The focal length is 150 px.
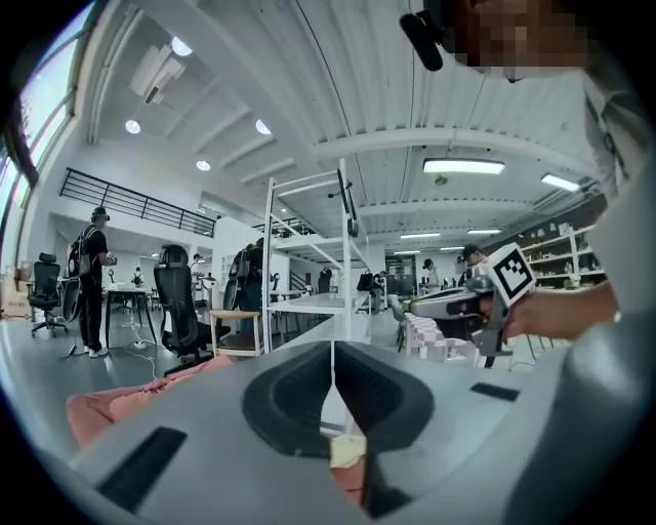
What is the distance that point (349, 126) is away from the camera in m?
1.452

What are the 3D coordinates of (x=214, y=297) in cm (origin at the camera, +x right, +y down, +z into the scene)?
(-404.3, 125.4, 463.2)

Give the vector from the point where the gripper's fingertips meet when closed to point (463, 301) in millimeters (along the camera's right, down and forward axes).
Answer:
(199, 8, 81)

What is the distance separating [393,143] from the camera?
1446 millimetres

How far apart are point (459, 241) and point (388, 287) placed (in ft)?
10.942

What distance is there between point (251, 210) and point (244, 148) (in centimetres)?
340.9

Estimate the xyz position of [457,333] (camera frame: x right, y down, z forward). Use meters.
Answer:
(0.230, 0.129, 0.216)

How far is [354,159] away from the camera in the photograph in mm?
2018

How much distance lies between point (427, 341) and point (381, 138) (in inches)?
82.99

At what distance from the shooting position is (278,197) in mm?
1165

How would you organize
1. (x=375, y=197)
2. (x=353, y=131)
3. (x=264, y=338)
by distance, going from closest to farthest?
(x=264, y=338) < (x=353, y=131) < (x=375, y=197)

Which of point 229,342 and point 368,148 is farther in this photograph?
point 368,148

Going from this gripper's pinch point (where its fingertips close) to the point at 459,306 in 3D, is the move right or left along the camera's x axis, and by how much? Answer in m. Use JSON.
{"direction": "right", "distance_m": 0.193}

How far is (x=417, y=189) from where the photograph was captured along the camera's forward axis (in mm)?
2648

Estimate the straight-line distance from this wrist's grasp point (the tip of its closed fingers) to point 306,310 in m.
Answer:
0.861

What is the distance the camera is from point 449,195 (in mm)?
2703

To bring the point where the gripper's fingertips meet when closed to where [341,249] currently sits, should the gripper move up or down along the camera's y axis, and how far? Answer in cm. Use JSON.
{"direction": "up", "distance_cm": 15.7}

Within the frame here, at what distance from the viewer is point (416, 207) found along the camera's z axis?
10.206 feet

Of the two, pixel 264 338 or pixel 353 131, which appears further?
pixel 353 131

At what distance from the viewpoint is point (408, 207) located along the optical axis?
3164 mm

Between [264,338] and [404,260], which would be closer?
[264,338]

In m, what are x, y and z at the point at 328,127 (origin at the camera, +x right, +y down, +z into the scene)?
(-0.015, -1.582, 1.473)

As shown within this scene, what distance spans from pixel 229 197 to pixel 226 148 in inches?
91.07

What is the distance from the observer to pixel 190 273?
0.917m

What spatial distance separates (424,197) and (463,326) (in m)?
3.606

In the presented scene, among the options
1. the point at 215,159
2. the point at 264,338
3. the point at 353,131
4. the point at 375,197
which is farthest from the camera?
the point at 215,159

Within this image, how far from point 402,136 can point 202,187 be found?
282.76 inches
